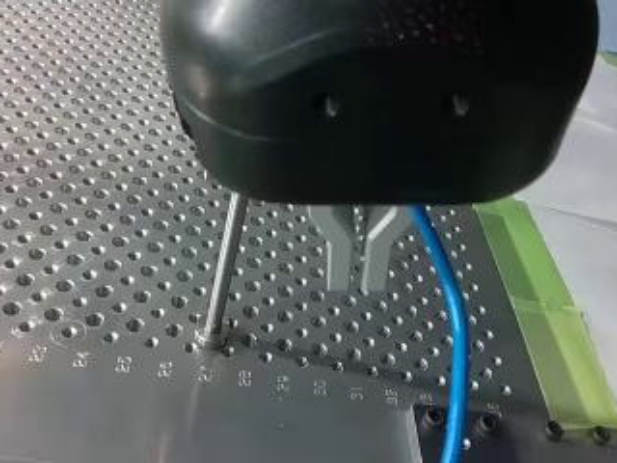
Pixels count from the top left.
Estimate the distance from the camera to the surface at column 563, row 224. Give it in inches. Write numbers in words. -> nineteen inches
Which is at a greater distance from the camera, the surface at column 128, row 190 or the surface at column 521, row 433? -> the surface at column 128, row 190
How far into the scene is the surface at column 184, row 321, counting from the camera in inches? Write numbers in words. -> twelve inches
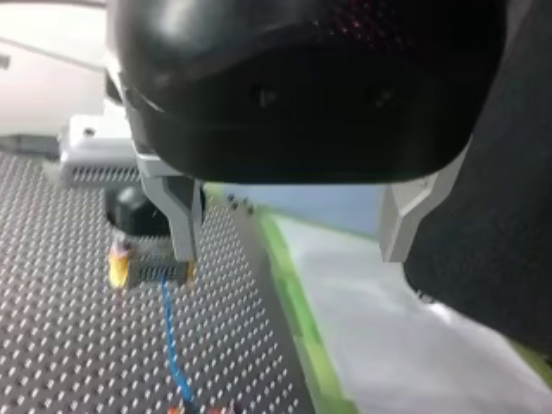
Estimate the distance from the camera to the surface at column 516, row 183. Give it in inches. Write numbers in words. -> thirty-two inches
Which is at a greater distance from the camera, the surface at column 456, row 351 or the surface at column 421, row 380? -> the surface at column 456, row 351
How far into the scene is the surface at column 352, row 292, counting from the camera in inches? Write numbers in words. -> thirty-one inches
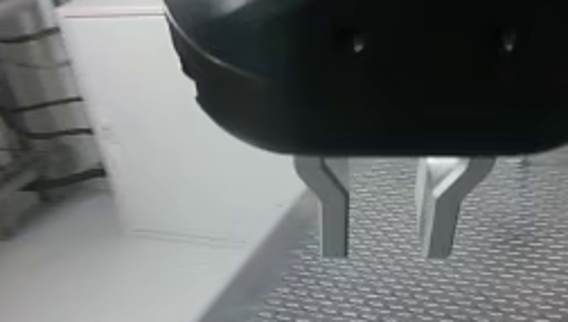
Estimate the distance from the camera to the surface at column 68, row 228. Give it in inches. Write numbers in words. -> ninety-five inches
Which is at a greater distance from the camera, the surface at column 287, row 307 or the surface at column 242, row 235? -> the surface at column 242, row 235
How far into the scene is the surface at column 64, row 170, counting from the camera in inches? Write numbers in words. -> ninety-nine inches
